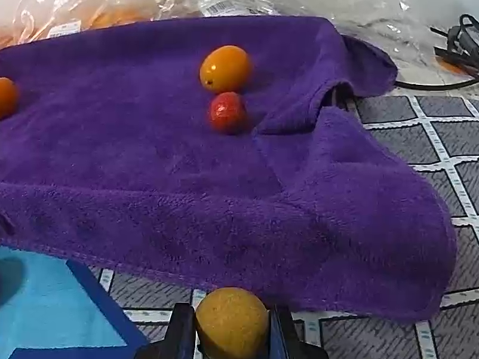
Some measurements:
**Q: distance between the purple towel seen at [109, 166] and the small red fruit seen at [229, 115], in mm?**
About 72 millimeters, straight-line.

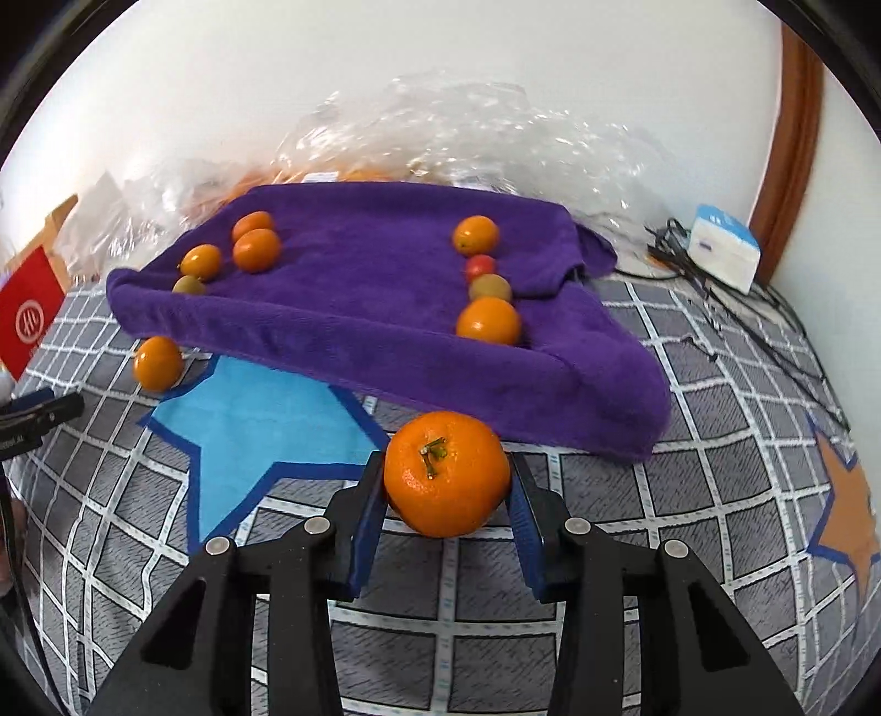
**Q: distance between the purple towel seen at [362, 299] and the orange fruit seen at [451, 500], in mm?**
About 153 millimeters, straight-line.

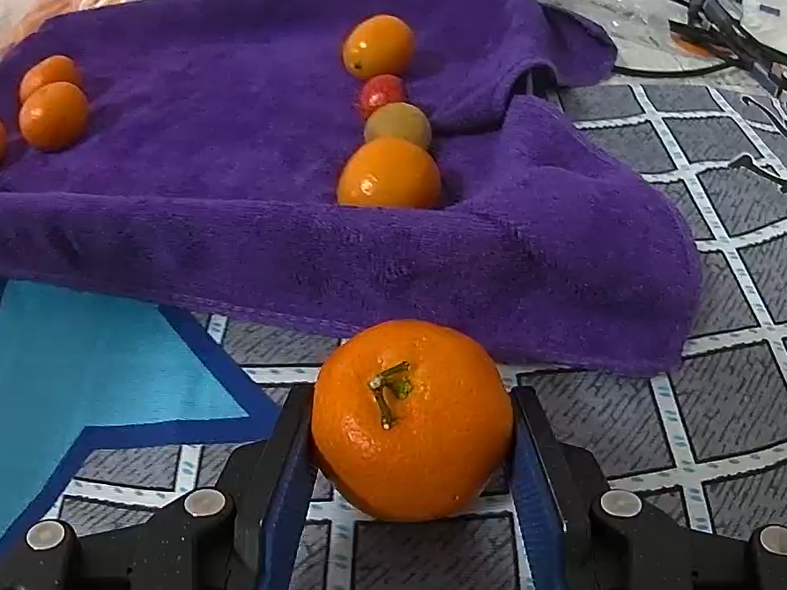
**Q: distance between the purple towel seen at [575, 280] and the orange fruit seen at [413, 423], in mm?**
About 61 millimeters, straight-line.

